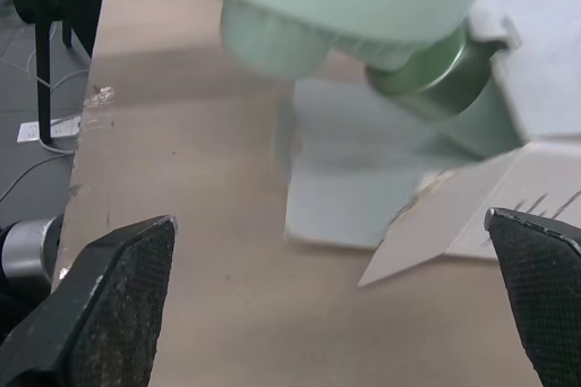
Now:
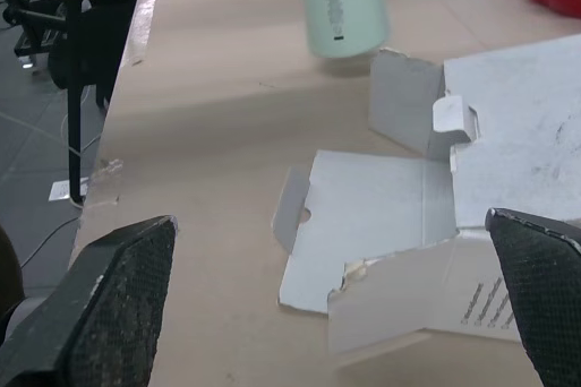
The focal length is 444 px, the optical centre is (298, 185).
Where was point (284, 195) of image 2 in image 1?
[274, 123]
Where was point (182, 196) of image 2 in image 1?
[176, 123]
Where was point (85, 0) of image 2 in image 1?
out of view
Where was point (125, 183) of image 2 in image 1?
[119, 110]
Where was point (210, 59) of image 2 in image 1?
out of view
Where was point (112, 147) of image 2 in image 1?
[103, 76]
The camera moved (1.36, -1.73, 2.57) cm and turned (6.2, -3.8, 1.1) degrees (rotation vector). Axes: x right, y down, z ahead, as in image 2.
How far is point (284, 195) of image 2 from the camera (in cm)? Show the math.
In image 1: (274, 123)
Lens distortion: small
Corrected for the turn = (274, 123) rotated by (-6.2, 3.8, -1.1) degrees = (303, 172)
Disparity in y = 172 - 195 = -23 px
Pixels from centre = 172 - 185 = -13 px
Depth = (focal length × move down - pixels from centre × move ahead) / disparity = (444 × (-1.73) - (-13) × 2.57) / (-23) = (-768.12 - (-33.41)) / (-23) = -734.71 / (-23) = 31.9 cm
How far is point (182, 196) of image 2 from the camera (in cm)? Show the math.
In image 1: (176, 123)
Lens distortion: small
Corrected for the turn = (176, 123) rotated by (-6.2, 3.8, -1.1) degrees = (207, 174)
Disparity in x = 207 - 182 = 25 px
Pixels from centre = 207 - 298 = -91 px
Depth = (focal length × move right - pixels from centre × move ahead) / disparity = (444 × 1.36 - (-91) × 2.57) / 25 = (603.84 - (-233.87)) / 25 = 837.71 / 25 = 33.5 cm
